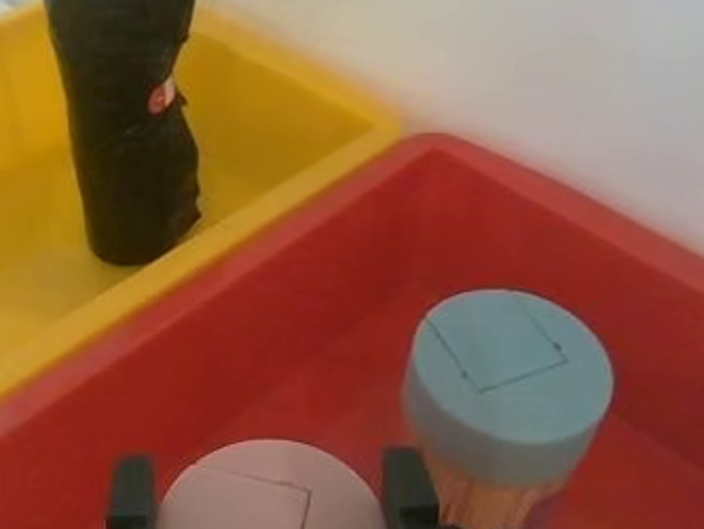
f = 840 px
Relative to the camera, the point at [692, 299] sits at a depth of 273mm.
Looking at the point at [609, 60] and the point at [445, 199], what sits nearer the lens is the point at [609, 60].
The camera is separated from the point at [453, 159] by 311mm.
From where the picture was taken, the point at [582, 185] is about 301mm away.
